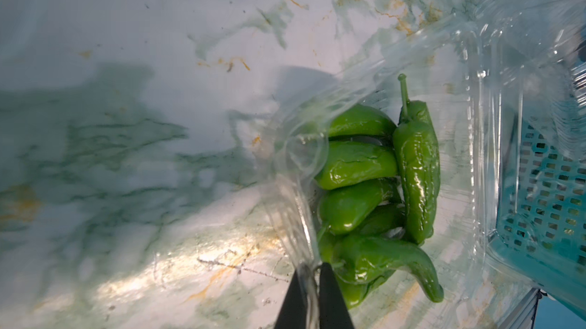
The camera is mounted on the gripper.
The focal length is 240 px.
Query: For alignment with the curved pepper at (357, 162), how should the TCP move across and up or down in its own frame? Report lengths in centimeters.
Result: 2.6 centimeters to the right and 2.1 centimeters up.
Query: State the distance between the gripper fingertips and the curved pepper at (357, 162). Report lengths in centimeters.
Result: 5.8 centimeters.
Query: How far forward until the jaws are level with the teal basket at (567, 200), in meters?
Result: 0.148 meters.
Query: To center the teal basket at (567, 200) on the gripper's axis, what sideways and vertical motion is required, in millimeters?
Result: 291 millimeters to the right and 90 millimeters down.
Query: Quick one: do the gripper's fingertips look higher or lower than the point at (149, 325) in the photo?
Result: Higher.
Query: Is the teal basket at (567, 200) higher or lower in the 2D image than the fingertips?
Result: Higher.
